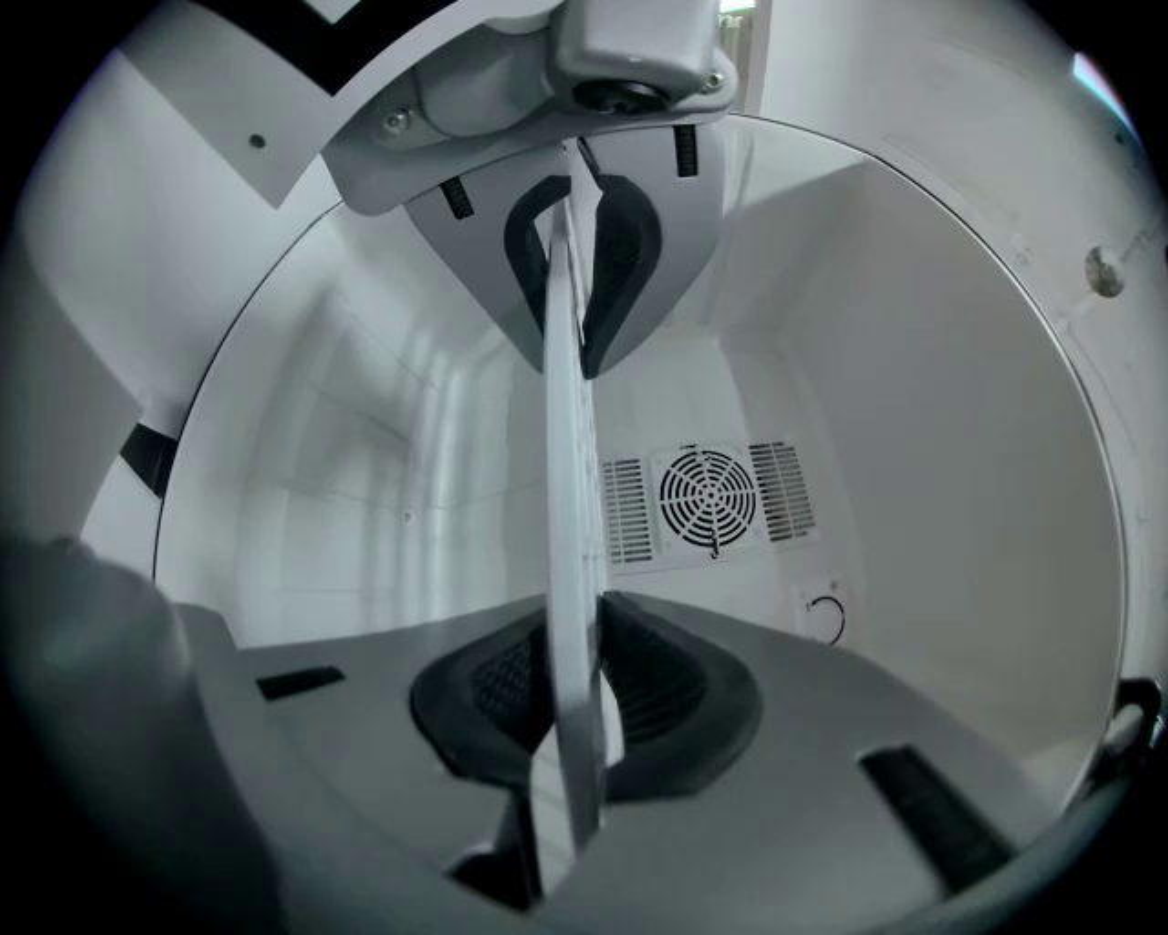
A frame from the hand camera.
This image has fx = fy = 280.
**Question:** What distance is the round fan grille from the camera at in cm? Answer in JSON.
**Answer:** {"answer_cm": 23}

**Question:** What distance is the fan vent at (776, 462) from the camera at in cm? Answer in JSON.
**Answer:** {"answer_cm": 23}

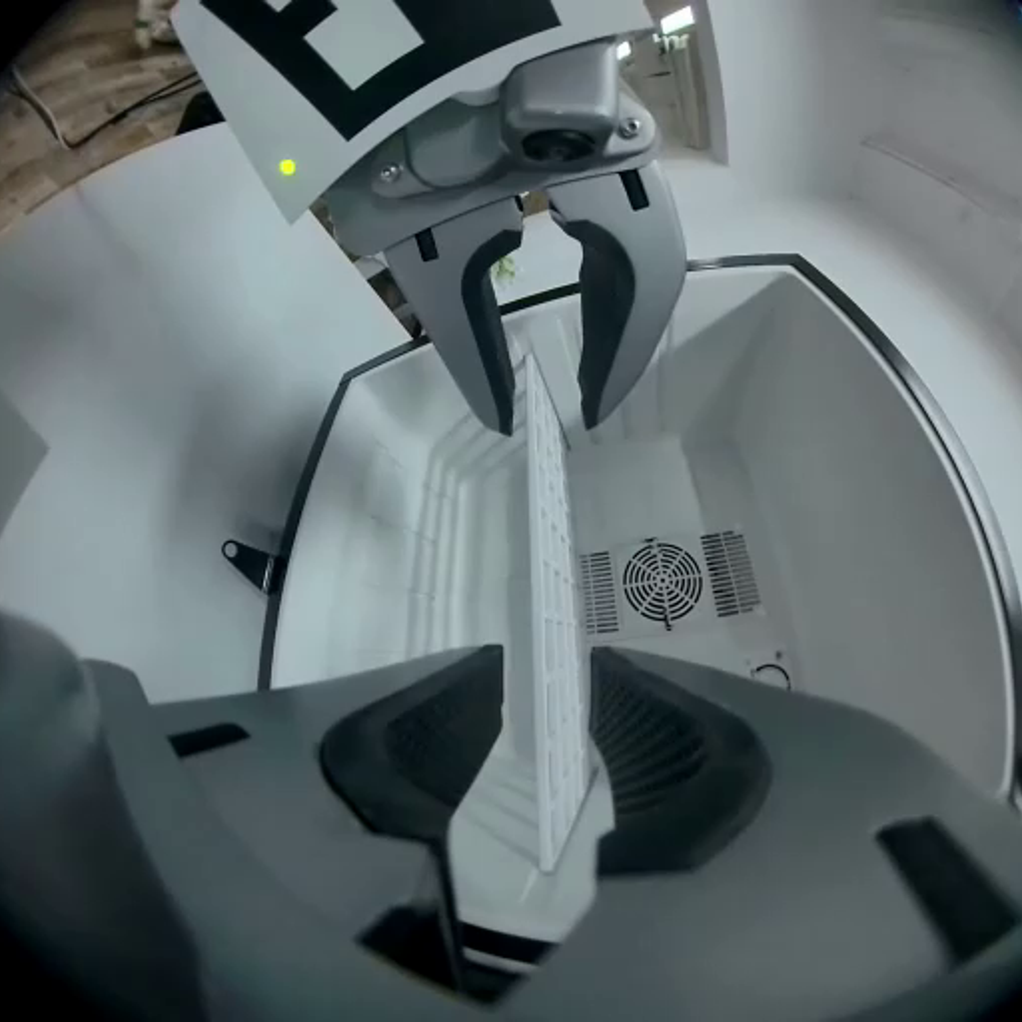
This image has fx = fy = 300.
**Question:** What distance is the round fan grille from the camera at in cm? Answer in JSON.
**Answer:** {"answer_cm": 31}

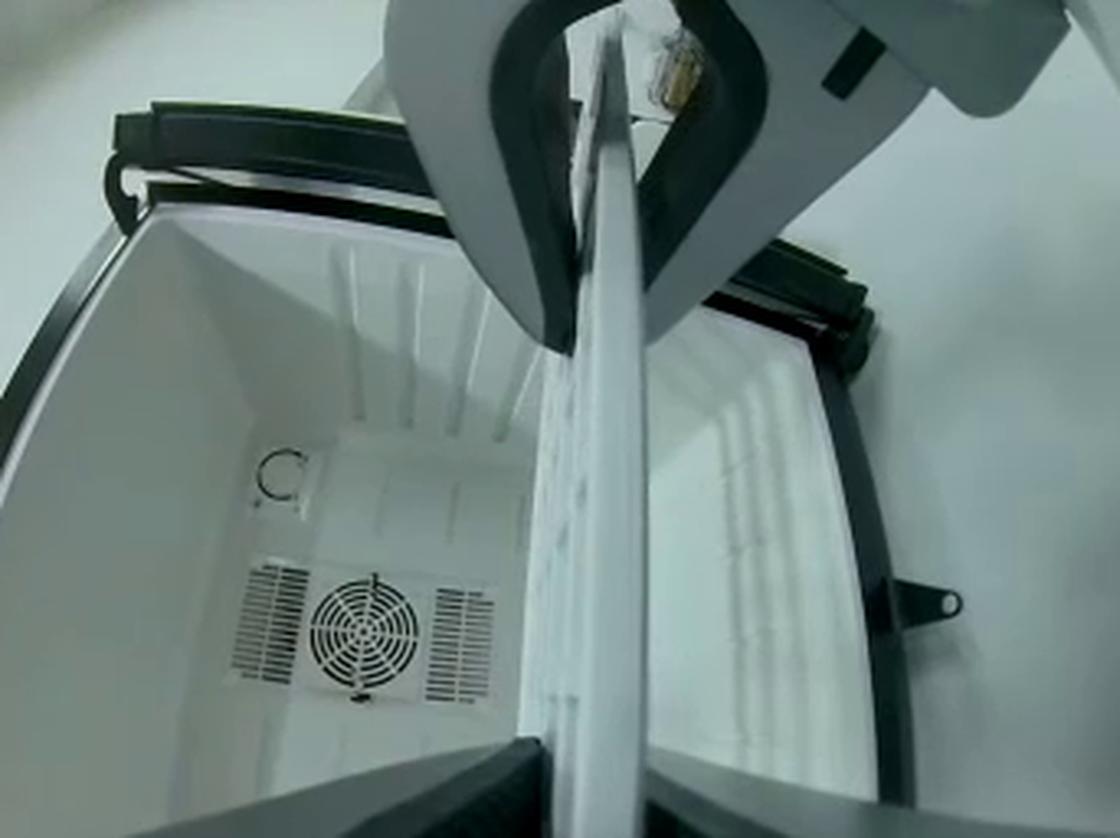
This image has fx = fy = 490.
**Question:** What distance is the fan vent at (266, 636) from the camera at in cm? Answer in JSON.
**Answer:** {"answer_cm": 35}

